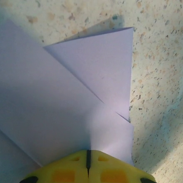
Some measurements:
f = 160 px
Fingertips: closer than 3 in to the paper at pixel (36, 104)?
Yes.
